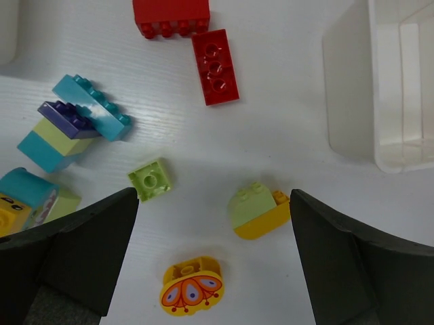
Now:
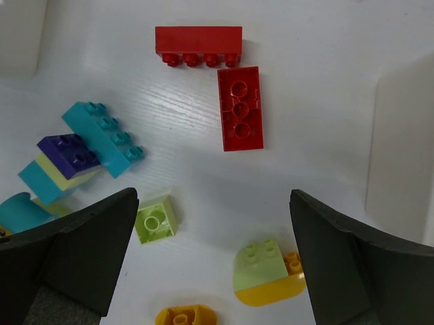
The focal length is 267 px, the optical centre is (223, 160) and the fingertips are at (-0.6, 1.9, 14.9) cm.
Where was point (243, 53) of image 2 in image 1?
[211, 21]
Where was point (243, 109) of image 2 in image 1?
[218, 67]
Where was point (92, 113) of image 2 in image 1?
[81, 84]
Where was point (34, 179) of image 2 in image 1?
[33, 148]
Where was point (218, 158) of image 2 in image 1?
[200, 115]
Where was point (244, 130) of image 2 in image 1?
[221, 85]
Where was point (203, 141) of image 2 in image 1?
[185, 101]
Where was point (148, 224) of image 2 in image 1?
[147, 182]
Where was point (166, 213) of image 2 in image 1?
[162, 169]
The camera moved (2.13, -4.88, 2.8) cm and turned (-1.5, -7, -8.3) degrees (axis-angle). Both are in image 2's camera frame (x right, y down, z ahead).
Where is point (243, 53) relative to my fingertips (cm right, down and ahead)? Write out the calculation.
Match in image 1: (211, 21)
Lens distortion: small
With the camera's turn undone = (211, 21) rotated by (1.5, 7, 8.3) degrees = (265, 13)
Disparity in y = 13 - 53 = -40 px
Pixels from centre = 13 - 160 = -147 px
Depth = (focal length × move down - pixels from centre × move ahead) / disparity = (267 × (-4.88) - (-147) × 2.8) / (-40) = (-1302.96 - (-411.6)) / (-40) = -891.36 / (-40) = 22.3 cm
Right of the camera = (x - centre x) × depth / focal length = (243 - 223) × 22.3 / 267 = 1.7 cm
Down from the camera = (y - centre y) × depth / focal length = (53 - 160) × 22.3 / 267 = -8.9 cm
From the fingertips = (right, down, depth) - fingertips = (1.7, -8.9, 22.3) - (-0.6, 1.9, 14.9) = (2.3, -10.8, 7.4) cm
Between the fingers? no
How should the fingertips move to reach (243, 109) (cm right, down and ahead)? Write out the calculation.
Match in image 1: (218, 67)
Lens distortion: small
With the camera's turn undone = (218, 67) rotated by (1.5, 7, 8.3) degrees = (265, 61)
Disparity in y = 61 - 109 = -48 px
Pixels from centre = 61 - 160 = -99 px
Depth = (focal length × move down - pixels from centre × move ahead) / disparity = (267 × (-4.88) - (-99) × 2.8) / (-48) = (-1302.96 - (-277.2)) / (-48) = -1025.76 / (-48) = 21.4 cm
Right of the camera = (x - centre x) × depth / focal length = (243 - 223) × 21.4 / 267 = 1.6 cm
Down from the camera = (y - centre y) × depth / focal length = (109 - 160) × 21.4 / 267 = -4.1 cm
From the fingertips = (right, down, depth) - fingertips = (1.6, -4.1, 21.4) - (-0.6, 1.9, 14.9) = (2.2, -6.0, 6.5) cm
Between the fingers? no
